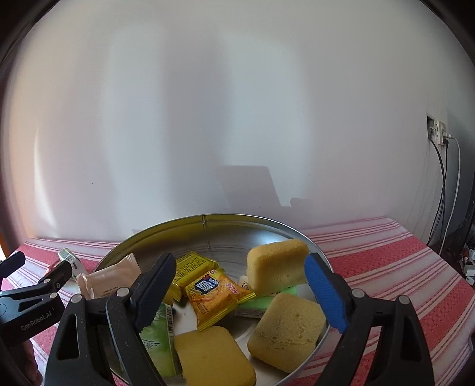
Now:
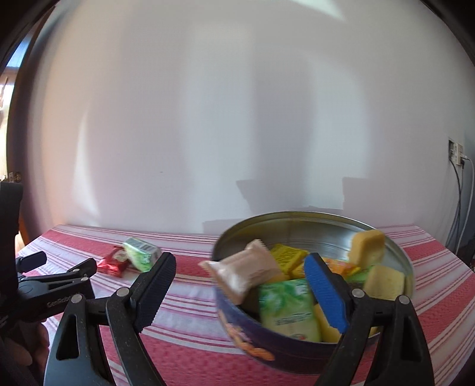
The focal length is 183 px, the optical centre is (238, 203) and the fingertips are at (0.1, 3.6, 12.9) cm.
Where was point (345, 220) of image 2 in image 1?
[270, 223]
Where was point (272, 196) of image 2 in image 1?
[190, 198]
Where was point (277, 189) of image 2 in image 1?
[196, 190]
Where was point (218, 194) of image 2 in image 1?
[139, 200]
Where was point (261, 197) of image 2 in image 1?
[181, 200]
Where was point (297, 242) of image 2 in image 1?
[220, 248]
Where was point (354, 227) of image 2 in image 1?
[278, 231]
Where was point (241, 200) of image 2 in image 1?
[162, 204]
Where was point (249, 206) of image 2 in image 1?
[170, 210]
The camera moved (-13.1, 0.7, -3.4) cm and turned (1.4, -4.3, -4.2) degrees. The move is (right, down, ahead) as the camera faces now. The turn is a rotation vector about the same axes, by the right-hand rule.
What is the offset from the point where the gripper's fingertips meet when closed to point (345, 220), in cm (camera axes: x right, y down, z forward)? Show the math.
Same point in image 1: (270, 223)
Lens distortion: too large to triangulate
Depth by eye: about 28.7 cm
Right of the camera: about 19.1 cm
Down from the camera: about 3.0 cm
From the fingertips = (right, down, depth) - fingertips = (19.1, 3.0, 28.7) - (0.1, 3.6, 12.9) = (19.0, -0.6, 15.8) cm
Between the fingers? no
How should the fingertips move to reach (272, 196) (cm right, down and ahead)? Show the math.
Same point in image 1: (190, 198)
Lens distortion: small
Corrected for the turn = (190, 198) rotated by (-1.4, 4.3, 4.2) degrees = (205, 200)
Shift in x = 205 - 272 = -67 px
Pixels from centre = 205 - 238 = -33 px
Depth = (focal length * move right - pixels from centre * move ahead) / shift = (183 * (-13.1) - (-33) * (-3.4)) / (-67) = (-2397.3 - 112.2) / (-67) = -2509.5 / (-67) = 37.5 cm
Right of the camera: about 7.1 cm
Down from the camera: about -1.6 cm
From the fingertips = (right, down, depth) - fingertips = (7.1, -1.6, 37.5) - (0.1, 3.6, 12.9) = (7.0, -5.2, 24.6) cm
Between the fingers? no
